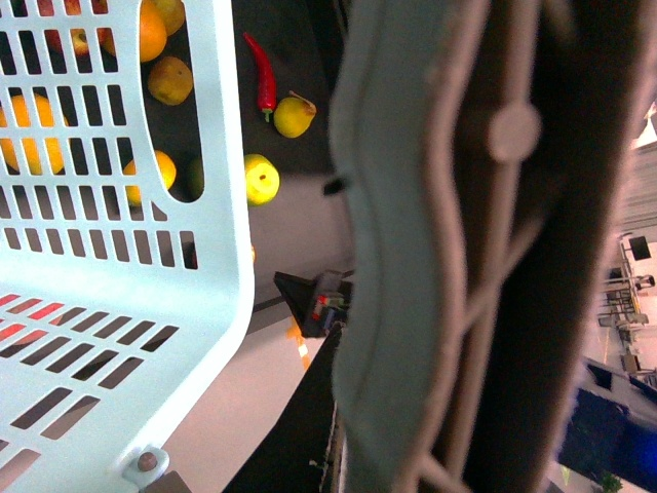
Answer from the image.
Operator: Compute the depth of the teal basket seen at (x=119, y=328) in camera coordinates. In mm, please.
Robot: roughly 240 mm
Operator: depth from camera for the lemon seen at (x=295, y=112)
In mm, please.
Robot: roughly 710 mm
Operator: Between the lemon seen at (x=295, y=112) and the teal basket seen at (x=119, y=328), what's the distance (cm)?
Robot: roughly 55.4 cm
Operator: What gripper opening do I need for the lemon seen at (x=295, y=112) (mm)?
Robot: roughly 66 mm
